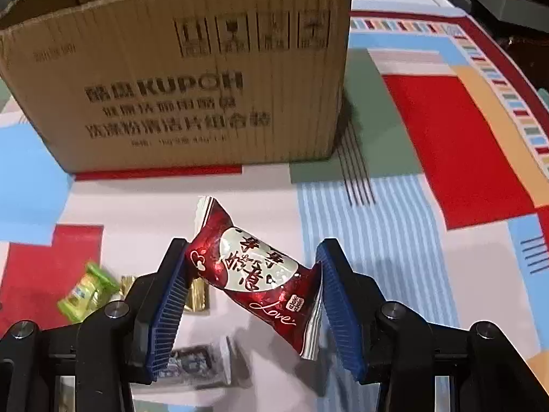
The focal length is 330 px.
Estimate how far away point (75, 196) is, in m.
0.252
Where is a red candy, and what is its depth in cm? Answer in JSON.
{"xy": [258, 279], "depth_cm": 9.5}
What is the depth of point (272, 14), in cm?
15.8
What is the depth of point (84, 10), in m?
0.148
